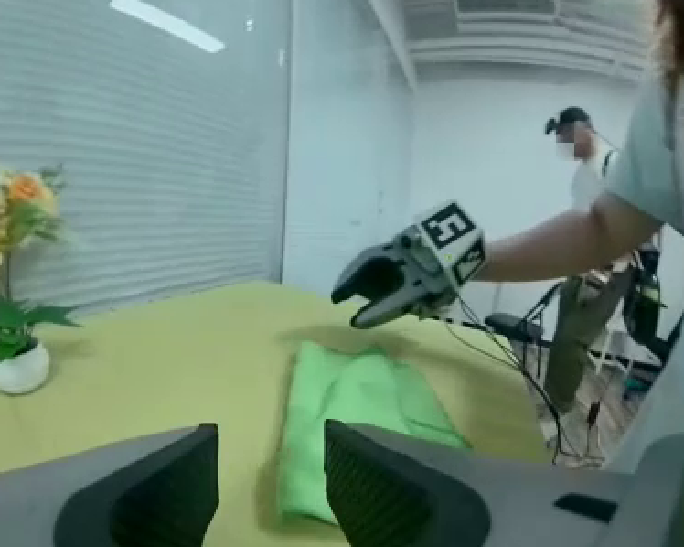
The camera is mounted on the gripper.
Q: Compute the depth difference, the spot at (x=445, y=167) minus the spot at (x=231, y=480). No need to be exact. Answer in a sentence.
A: Subtracting the depth of the spot at (x=231, y=480) from that of the spot at (x=445, y=167) gives 2.53 metres.
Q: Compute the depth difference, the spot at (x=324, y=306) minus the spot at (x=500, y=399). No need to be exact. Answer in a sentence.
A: Subtracting the depth of the spot at (x=500, y=399) from that of the spot at (x=324, y=306) gives 0.27 metres.
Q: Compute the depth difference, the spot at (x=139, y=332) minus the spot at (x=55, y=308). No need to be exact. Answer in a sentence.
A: Subtracting the depth of the spot at (x=55, y=308) from that of the spot at (x=139, y=332) gives 0.13 metres.
